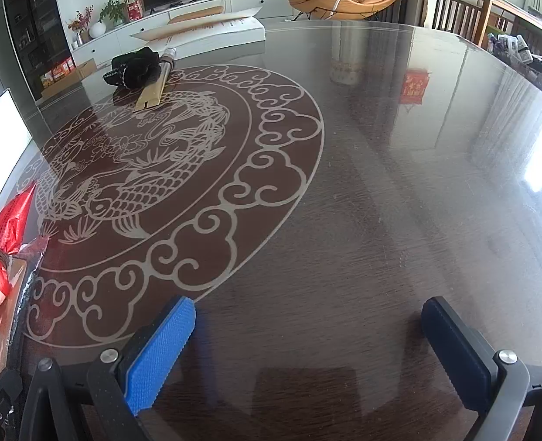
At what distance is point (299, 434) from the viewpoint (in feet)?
0.27

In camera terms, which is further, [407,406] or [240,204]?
[240,204]

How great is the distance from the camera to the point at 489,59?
12.91 inches

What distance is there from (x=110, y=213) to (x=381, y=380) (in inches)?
7.35

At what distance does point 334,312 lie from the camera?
0.367ft

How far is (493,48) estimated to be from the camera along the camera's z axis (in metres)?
0.48

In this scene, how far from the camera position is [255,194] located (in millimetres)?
157

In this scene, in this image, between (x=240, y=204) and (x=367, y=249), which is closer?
(x=367, y=249)

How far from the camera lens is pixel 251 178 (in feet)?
0.54

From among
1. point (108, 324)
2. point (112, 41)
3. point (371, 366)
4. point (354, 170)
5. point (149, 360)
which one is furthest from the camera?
point (112, 41)

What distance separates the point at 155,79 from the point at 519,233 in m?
0.38

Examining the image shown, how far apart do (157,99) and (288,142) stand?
0.552 ft

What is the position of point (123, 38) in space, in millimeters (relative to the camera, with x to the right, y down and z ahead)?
(-1602, -1843, 1992)

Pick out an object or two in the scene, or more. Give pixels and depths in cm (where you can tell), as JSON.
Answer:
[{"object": "wrapper", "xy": [8, 244]}, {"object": "dark glossy table", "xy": [389, 183], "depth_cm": 15.3}]

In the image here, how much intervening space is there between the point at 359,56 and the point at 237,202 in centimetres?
26.9

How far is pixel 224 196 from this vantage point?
15.9cm

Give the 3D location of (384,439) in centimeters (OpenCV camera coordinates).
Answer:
(4.2, 9.0, 7.4)

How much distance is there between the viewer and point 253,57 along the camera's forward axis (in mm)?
299
